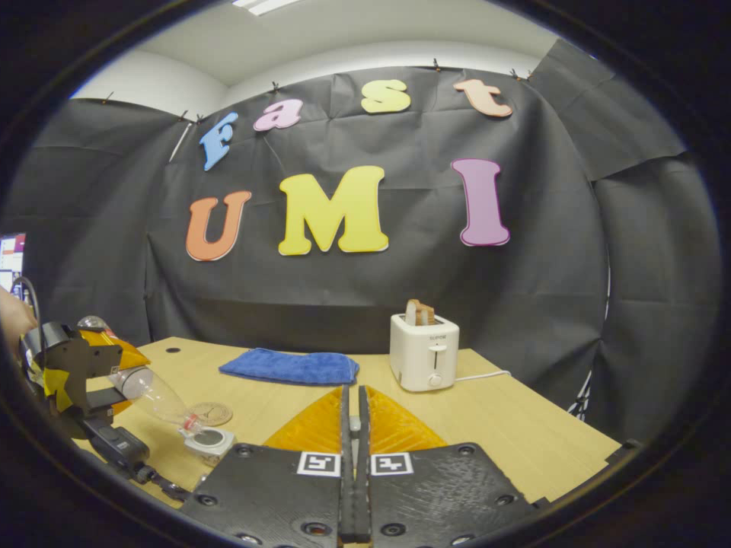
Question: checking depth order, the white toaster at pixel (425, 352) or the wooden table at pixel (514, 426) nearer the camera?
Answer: That would be the wooden table.

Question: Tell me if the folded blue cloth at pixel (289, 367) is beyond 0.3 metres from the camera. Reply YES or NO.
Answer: YES

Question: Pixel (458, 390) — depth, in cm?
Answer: I'd estimate 48.8 centimetres.

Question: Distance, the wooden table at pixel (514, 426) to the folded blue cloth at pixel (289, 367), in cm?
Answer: About 56.1 centimetres, straight-line.

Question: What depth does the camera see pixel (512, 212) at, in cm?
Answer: Looks like 65.0 centimetres.

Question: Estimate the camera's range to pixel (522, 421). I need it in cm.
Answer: Estimated at 30.8 centimetres.

